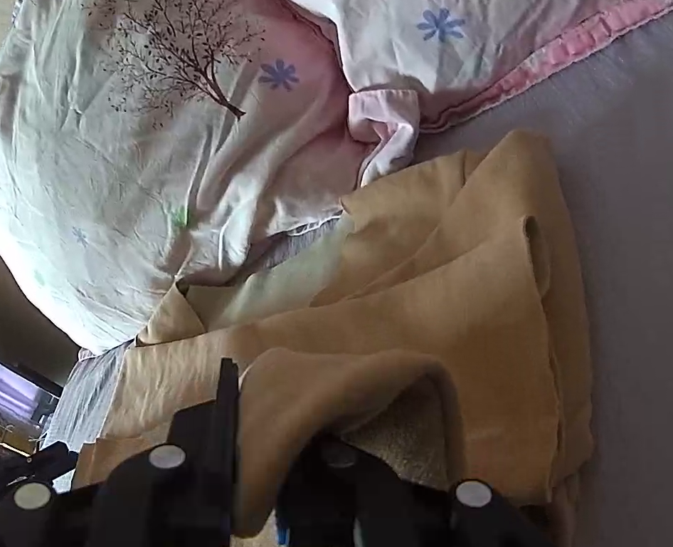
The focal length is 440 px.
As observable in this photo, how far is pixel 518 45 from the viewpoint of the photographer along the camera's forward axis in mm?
215

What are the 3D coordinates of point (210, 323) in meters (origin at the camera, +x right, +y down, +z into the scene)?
(-0.109, 0.044, 0.367)

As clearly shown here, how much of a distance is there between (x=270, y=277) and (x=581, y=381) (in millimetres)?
254

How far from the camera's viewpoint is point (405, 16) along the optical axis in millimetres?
207

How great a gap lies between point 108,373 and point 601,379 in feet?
1.787

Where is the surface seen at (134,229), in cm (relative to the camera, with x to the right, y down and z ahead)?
(-17.1, -3.8, 34.3)

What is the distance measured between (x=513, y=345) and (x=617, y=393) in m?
0.046

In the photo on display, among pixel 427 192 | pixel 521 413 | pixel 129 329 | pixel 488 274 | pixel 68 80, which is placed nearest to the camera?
pixel 521 413

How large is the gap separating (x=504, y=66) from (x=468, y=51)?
29 millimetres

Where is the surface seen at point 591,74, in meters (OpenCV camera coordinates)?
(0.153, -0.110, 0.203)

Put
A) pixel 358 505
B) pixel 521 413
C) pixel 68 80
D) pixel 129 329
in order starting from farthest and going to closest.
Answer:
1. pixel 129 329
2. pixel 68 80
3. pixel 521 413
4. pixel 358 505

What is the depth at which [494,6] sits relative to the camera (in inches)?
7.47

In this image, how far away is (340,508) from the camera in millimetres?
75

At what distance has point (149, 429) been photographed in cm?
31.2

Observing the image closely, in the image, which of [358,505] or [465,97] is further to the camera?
[465,97]

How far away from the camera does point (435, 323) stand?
161mm

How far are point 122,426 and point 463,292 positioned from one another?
341 millimetres

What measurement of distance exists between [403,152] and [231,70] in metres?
0.129

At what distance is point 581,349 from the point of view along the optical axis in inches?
5.07

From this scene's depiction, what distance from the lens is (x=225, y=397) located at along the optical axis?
0.100 metres

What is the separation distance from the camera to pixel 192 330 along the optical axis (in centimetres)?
37.1

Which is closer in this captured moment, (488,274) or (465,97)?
(488,274)

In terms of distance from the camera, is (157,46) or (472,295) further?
(157,46)
